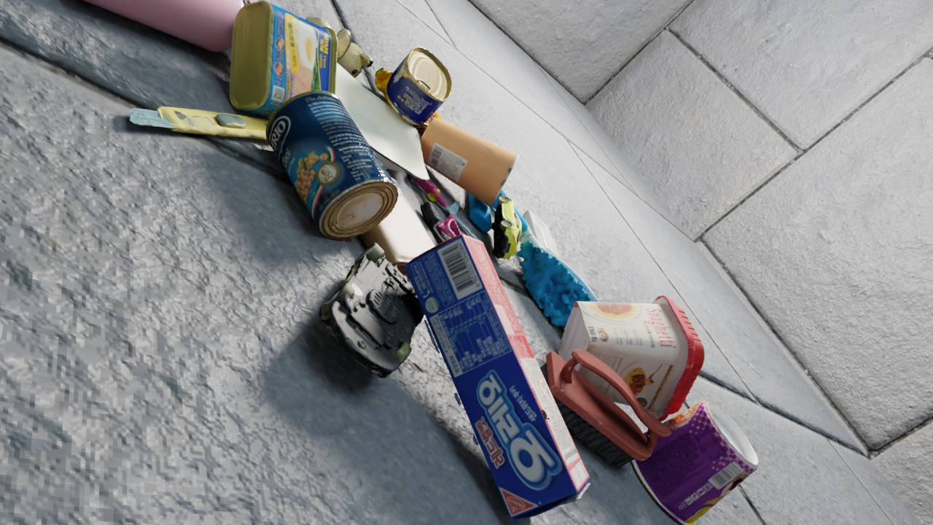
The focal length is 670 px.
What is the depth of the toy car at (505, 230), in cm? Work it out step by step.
Edge pixels: (507, 196), (507, 259)
Real size across the view ~ 8.1 cm
Size in the image = 259 - 196 = 63 px
Distance from the camera = focal length * real size / size in the image = 670 * 8.1 / 63 = 86.1 cm
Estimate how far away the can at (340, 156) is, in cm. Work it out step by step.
Edge pixels: (290, 98), (371, 228)
Real size across the view ~ 13.2 cm
Size in the image = sqrt((371 - 290)**2 + (228 - 98)**2) = 153 px
Distance from the camera = focal length * real size / size in the image = 670 * 13.2 / 153 = 57.8 cm
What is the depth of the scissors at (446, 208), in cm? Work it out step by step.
Edge pixels: (411, 180), (490, 242)
Real size across the view ~ 12.3 cm
Size in the image = sqrt((490 - 411)**2 + (242 - 180)**2) = 100 px
Distance from the camera = focal length * real size / size in the image = 670 * 12.3 / 100 = 82.4 cm
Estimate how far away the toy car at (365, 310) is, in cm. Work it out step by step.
Edge pixels: (341, 281), (410, 351)
Real size across the view ~ 7.4 cm
Size in the image = sqrt((410 - 341)**2 + (351 - 281)**2) = 98 px
Distance from the camera = focal length * real size / size in the image = 670 * 7.4 / 98 = 50.6 cm
